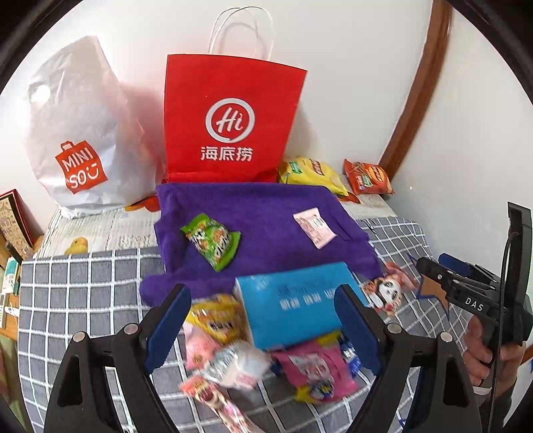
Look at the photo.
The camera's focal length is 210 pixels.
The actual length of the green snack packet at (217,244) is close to 3.1 inches.
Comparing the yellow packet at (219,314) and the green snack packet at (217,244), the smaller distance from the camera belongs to the yellow packet.
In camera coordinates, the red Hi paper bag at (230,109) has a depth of 11.5 inches.
